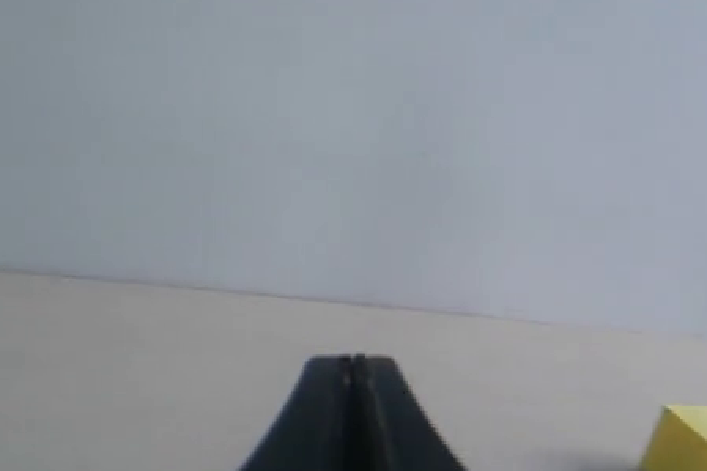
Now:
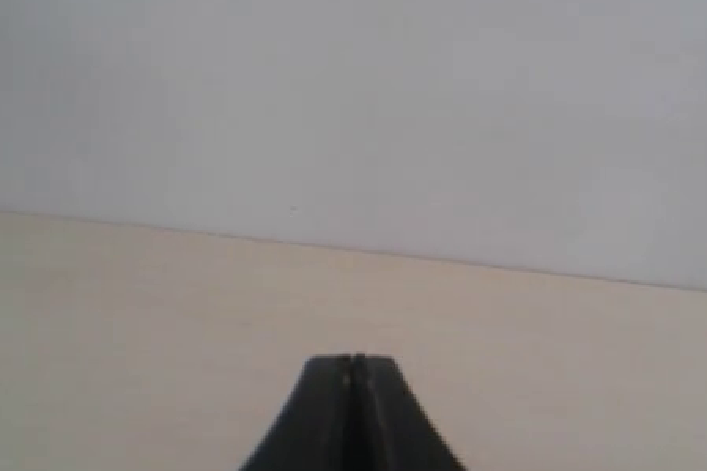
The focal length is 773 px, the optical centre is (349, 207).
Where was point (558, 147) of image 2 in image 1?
[237, 177]
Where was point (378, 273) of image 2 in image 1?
[44, 305]
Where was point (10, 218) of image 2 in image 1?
out of view
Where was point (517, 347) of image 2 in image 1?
[189, 379]
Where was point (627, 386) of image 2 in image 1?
hidden
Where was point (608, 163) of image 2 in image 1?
[285, 194]
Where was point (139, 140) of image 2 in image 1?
out of view
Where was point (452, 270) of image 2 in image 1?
[129, 299]
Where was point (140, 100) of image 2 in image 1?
out of view
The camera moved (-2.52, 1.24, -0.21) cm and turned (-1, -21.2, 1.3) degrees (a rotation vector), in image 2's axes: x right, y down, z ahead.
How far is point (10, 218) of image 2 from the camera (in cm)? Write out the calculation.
Match in image 1: out of view, so can't triangulate
Estimated depth ≈ 69.5 cm
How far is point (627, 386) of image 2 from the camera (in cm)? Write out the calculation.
Match in image 1: hidden, so can't triangulate
Estimated depth ≈ 53.5 cm
